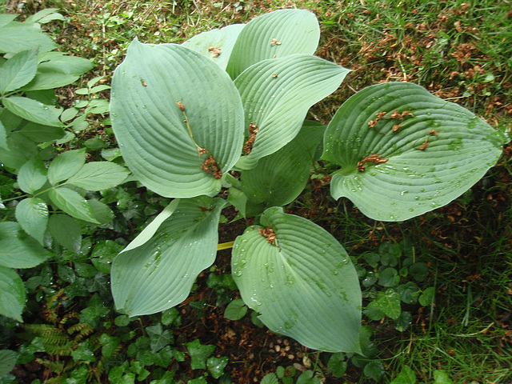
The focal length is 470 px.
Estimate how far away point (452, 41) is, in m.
0.81
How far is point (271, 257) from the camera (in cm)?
68.2
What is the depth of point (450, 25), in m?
0.81
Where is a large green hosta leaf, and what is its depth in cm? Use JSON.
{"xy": [408, 151], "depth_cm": 66.4}
